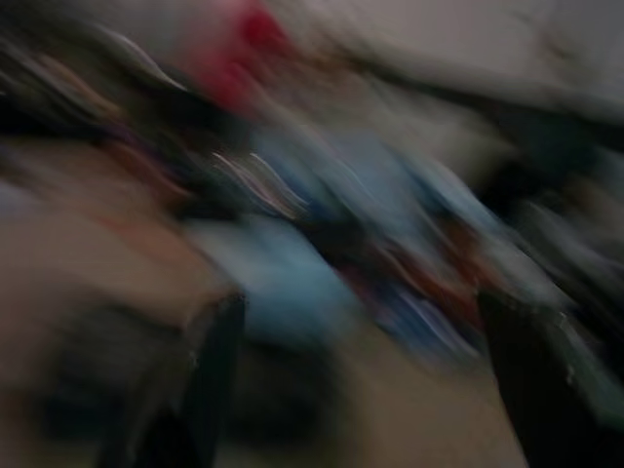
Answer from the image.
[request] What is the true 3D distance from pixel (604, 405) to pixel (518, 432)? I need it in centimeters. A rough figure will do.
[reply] Approx. 3 cm.
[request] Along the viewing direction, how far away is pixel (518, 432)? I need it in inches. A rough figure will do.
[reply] Approx. 3 in.
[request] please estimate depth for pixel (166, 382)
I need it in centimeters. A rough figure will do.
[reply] Approx. 7 cm.
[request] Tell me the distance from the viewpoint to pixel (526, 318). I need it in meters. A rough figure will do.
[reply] Approx. 0.08 m.
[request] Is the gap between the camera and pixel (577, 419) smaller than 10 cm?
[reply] Yes.
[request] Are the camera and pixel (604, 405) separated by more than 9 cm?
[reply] No.
